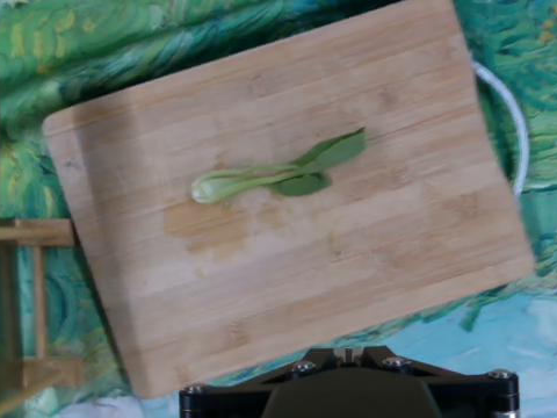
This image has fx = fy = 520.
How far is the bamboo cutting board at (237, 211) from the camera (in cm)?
40.5
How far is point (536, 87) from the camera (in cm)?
42.2
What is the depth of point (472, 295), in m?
0.428
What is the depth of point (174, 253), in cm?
40.9
